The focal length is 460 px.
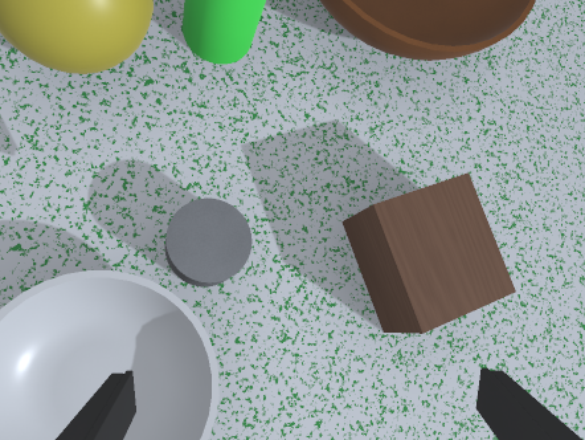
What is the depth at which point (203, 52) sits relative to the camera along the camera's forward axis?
23.2cm

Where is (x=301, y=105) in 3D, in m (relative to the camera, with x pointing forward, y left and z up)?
(0.247, -0.004, 0.060)

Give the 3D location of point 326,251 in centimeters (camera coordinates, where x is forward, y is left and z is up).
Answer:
(23.4, -1.7, -1.6)

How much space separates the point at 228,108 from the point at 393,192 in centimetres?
9.9

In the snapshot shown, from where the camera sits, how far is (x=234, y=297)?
21.5 cm

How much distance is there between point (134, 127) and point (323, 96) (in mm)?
101

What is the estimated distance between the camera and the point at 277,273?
22.4 cm

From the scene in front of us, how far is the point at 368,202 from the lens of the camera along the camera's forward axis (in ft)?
0.809

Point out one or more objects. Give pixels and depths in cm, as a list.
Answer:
- bowl [66,365]: 18.5 cm
- cylinder [207,241]: 19.5 cm
- block [428,256]: 20.8 cm

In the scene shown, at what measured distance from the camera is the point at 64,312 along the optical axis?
0.184 m

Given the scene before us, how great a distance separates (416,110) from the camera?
268mm

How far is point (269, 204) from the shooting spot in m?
0.230

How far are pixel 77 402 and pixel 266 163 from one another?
13.9cm

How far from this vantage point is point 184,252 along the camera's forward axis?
7.52 inches
